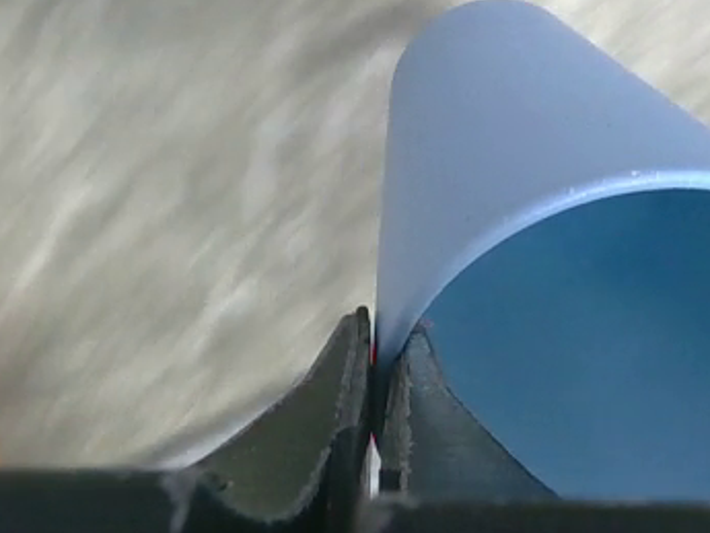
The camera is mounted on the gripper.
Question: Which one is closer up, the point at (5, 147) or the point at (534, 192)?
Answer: the point at (534, 192)

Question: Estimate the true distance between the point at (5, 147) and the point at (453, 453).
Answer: 9.2 inches

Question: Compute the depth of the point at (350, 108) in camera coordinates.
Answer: 13.0 inches

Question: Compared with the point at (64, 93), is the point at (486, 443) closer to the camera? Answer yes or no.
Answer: yes

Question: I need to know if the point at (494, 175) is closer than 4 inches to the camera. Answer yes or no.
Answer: no

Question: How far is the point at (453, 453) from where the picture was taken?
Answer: 3.4 inches

